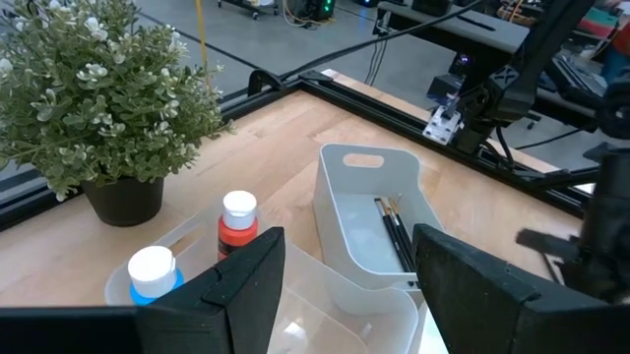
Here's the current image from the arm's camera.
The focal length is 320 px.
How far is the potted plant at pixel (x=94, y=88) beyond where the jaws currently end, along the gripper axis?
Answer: 120 millimetres.
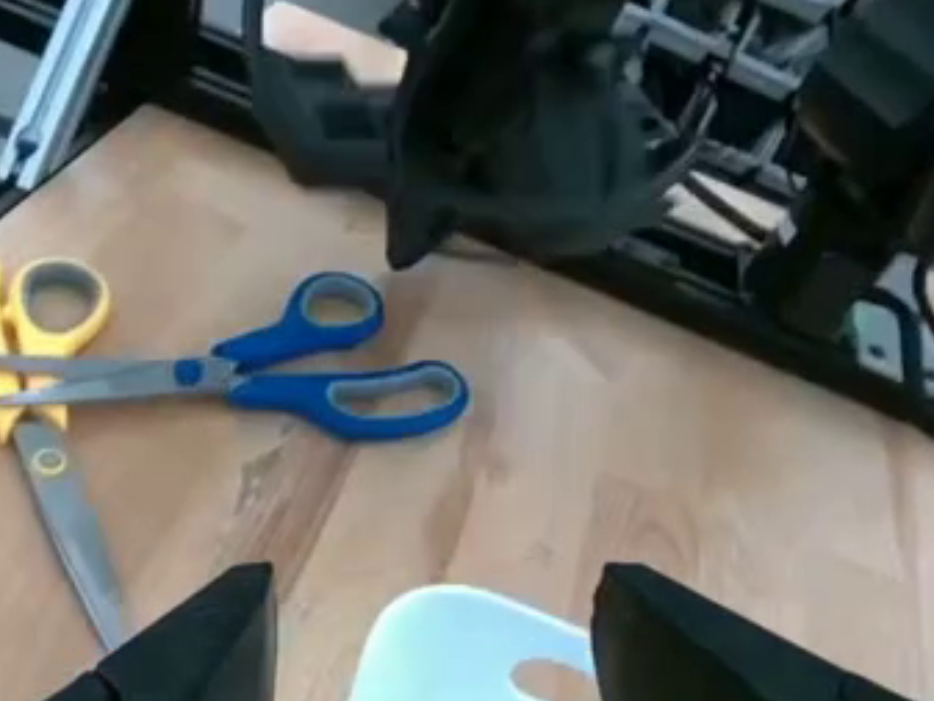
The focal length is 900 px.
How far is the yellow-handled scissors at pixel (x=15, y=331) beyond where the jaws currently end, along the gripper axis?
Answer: 234 millimetres.
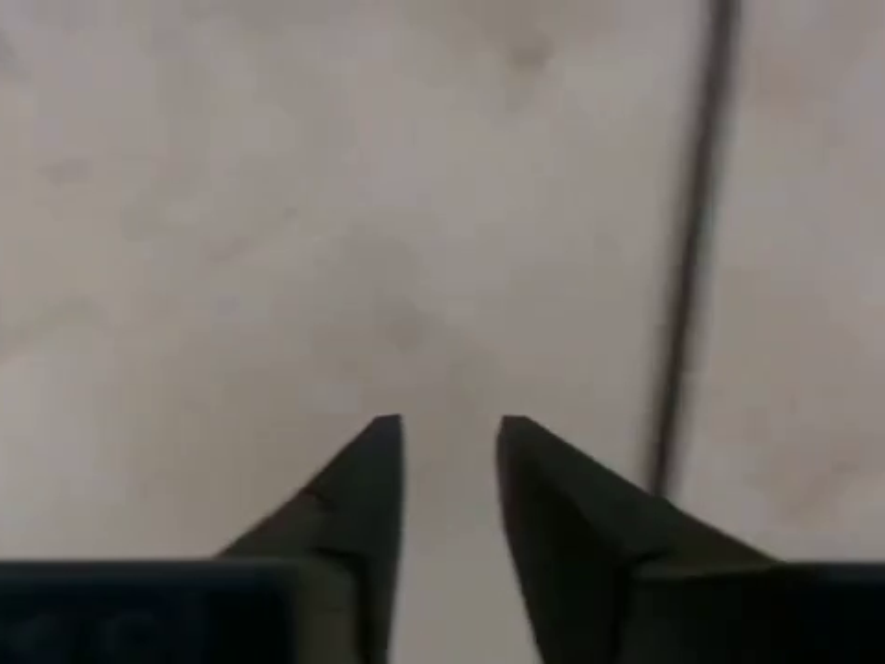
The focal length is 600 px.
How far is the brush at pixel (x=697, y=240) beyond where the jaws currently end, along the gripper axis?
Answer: 42 millimetres.
